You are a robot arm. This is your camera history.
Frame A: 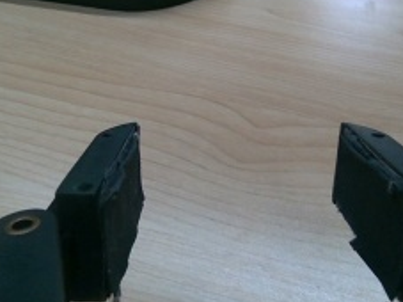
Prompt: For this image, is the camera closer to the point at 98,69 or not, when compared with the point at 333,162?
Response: no

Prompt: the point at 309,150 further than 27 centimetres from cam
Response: no

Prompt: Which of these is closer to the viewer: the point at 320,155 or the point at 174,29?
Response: the point at 320,155

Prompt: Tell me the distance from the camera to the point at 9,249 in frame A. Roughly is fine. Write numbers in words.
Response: six centimetres

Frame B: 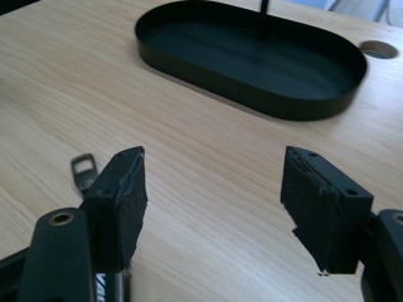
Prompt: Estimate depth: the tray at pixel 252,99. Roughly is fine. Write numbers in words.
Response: twenty-nine centimetres

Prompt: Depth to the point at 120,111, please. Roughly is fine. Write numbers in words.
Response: thirty centimetres

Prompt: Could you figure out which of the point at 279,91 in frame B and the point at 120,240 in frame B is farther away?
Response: the point at 279,91 in frame B

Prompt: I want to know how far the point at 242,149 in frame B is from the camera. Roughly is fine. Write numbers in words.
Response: twenty-six centimetres

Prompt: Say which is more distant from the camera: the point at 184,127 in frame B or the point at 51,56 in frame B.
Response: the point at 51,56 in frame B

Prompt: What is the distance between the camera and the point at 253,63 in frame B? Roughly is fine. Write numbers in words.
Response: thirty-five centimetres

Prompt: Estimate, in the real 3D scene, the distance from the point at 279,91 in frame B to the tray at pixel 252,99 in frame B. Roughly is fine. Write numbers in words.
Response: five centimetres

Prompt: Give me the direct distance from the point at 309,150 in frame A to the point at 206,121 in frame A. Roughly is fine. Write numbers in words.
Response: six centimetres

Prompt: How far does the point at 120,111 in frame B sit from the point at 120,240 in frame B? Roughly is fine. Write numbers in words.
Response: twenty-five centimetres

